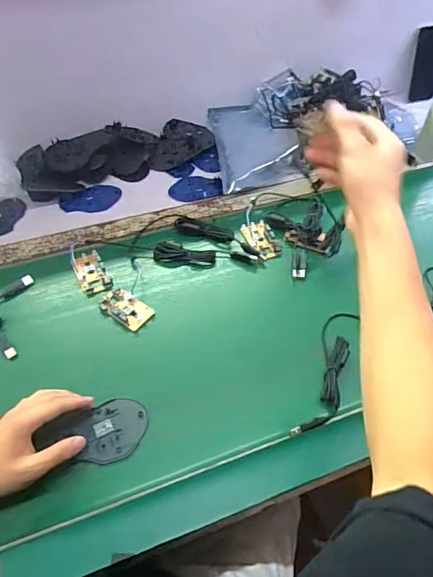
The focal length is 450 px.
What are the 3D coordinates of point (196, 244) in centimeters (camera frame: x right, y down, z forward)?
(-3.4, -7.5, 76.5)

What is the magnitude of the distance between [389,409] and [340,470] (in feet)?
0.626

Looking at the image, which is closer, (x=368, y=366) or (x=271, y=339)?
(x=368, y=366)

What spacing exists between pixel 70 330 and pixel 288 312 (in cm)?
32.6

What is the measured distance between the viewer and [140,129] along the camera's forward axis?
3.179 feet

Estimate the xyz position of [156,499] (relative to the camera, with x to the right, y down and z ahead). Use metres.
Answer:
(-0.066, 0.233, 0.491)

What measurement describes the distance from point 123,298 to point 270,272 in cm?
23.7

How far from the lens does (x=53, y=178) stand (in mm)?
870

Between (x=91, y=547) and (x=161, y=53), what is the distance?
83.6 cm

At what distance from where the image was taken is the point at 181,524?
18.74 inches

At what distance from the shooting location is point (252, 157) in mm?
915

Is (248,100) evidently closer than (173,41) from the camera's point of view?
No

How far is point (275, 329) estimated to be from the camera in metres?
0.664

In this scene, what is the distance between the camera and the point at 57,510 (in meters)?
0.492

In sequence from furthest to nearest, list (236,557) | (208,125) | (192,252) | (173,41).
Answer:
(208,125) > (173,41) > (192,252) > (236,557)

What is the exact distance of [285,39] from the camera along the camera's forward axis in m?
0.923

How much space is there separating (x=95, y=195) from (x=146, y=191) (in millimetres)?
99

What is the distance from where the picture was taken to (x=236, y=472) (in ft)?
1.679

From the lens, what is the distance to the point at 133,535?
0.470 meters

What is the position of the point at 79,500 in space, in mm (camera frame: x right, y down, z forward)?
(-154, 238, 501)

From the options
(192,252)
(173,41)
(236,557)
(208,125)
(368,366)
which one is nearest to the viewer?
(368,366)

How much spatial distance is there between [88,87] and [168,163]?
0.210m

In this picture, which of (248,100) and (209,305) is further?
(248,100)
